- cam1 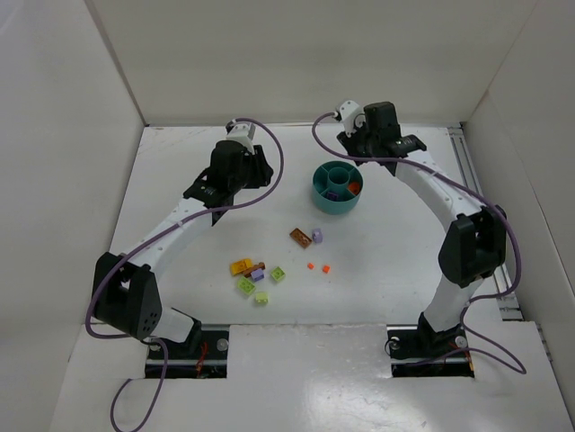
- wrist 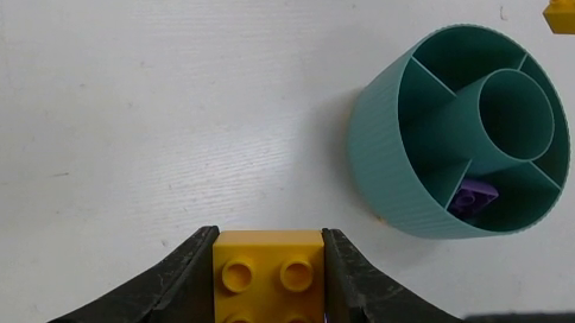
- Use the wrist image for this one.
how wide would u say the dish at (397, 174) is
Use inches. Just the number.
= 6.4
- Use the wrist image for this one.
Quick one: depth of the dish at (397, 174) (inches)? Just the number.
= 11.9
